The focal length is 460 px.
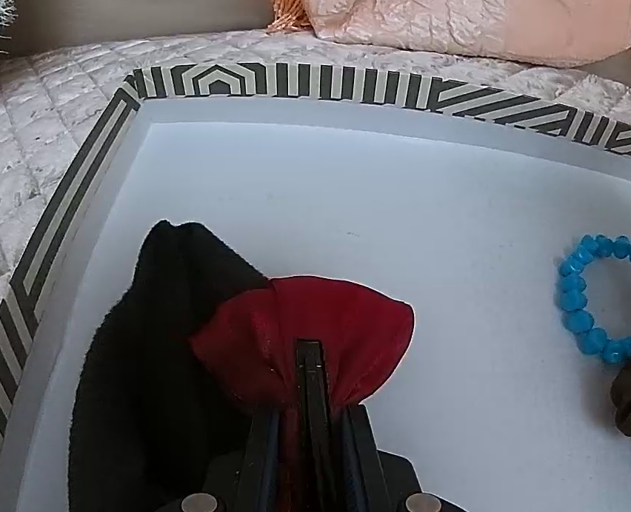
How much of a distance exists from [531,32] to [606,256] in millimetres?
186

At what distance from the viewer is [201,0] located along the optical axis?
323 millimetres

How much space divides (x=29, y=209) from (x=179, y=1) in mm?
226

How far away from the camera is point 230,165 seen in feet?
0.676

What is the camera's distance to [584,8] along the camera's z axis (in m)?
0.248

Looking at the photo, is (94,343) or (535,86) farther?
(535,86)

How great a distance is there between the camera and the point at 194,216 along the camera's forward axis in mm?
188

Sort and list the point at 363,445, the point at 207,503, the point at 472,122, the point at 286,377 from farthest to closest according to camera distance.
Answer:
the point at 472,122 > the point at 286,377 > the point at 363,445 > the point at 207,503

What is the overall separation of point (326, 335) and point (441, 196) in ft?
0.334

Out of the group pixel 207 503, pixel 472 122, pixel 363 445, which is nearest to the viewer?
pixel 207 503

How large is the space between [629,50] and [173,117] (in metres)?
0.333

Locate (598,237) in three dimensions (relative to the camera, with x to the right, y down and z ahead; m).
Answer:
(0.129, -0.012, 0.181)

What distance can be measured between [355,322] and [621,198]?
17.9 centimetres

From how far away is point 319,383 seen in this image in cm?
11.4

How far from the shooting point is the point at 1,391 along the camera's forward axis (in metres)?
0.117

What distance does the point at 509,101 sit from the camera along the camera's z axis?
0.198 m

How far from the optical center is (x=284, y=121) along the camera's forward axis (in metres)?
0.221

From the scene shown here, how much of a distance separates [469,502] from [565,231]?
0.131 metres

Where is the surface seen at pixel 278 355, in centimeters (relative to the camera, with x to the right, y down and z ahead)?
(-1.0, 2.6, 11.9)

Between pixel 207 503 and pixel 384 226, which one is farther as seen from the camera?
pixel 384 226

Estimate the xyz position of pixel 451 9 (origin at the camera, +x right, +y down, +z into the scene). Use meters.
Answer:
(0.094, -0.175, 0.277)

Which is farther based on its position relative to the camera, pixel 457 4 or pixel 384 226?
pixel 457 4

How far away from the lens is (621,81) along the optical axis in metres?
0.300
